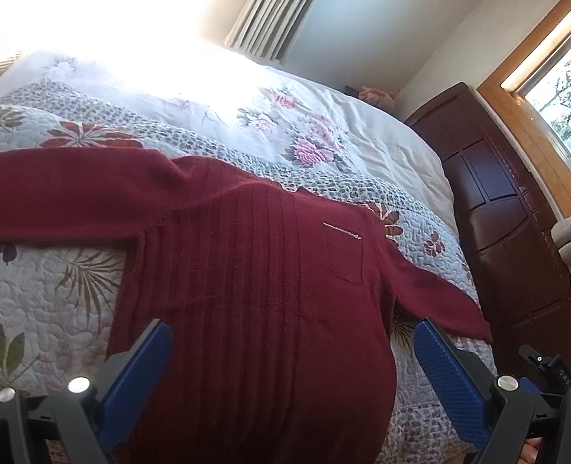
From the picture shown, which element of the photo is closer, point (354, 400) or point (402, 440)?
point (354, 400)

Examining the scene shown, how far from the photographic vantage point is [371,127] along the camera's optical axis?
1.235 meters

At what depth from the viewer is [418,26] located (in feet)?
5.174

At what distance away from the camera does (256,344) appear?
1.131ft

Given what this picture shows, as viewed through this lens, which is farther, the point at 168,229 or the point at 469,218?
the point at 469,218

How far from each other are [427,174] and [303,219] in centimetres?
91.5

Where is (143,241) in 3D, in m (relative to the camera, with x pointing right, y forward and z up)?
(-0.183, 0.357, -0.012)

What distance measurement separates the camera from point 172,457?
0.973ft

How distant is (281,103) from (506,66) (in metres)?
1.318

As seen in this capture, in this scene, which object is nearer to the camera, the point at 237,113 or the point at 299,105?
the point at 237,113

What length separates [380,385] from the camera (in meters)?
0.432

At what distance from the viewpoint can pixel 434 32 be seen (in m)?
1.596

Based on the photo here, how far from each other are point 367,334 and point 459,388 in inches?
15.73

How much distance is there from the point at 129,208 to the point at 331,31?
1.860 meters

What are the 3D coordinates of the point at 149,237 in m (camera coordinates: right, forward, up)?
(-0.178, 0.365, -0.007)

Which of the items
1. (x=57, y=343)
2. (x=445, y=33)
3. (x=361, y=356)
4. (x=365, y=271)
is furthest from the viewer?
(x=445, y=33)

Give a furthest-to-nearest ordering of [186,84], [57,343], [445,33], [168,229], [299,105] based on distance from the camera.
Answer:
[445,33], [299,105], [186,84], [168,229], [57,343]

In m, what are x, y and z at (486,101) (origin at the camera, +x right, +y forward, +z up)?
(1.117, 1.288, 0.733)

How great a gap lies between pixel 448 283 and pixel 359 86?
181.8 centimetres

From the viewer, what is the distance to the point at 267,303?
1.247 ft

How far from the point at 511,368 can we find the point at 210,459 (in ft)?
3.448

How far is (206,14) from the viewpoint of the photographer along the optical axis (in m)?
1.469

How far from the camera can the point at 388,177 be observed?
1060mm
